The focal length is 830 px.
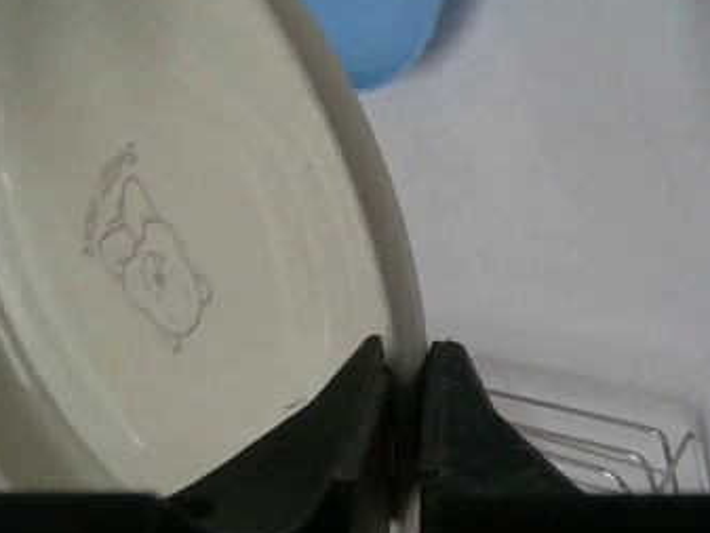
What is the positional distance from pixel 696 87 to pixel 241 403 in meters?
0.268

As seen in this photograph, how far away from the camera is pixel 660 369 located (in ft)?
1.499

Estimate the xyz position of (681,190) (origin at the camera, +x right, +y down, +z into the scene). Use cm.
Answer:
(16.1, -3.7, 39.3)

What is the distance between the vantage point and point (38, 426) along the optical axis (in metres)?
0.249

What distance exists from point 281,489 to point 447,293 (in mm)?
492

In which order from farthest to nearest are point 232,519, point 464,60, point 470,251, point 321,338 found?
1. point 470,251
2. point 464,60
3. point 321,338
4. point 232,519

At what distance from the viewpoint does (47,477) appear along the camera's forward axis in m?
0.246

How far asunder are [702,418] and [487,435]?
0.402 meters

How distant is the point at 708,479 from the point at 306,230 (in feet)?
1.290

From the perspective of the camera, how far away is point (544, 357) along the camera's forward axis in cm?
52.5

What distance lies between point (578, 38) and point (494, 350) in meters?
0.236

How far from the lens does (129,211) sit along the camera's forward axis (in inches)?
8.05

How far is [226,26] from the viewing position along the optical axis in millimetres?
160

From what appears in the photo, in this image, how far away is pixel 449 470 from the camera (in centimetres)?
8.4

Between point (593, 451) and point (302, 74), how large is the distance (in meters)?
0.460

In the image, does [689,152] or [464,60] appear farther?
[464,60]

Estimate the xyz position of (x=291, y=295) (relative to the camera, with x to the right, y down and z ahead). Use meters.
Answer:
(-0.013, 0.006, 0.179)

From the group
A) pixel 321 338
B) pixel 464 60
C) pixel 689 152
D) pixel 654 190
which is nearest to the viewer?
pixel 321 338

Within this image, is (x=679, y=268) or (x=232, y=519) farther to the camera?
(x=679, y=268)

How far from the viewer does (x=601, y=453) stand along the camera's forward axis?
528 mm

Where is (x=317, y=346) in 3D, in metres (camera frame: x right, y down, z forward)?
(-0.008, 0.017, 0.179)

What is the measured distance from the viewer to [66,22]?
191 millimetres

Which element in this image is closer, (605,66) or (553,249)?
(605,66)
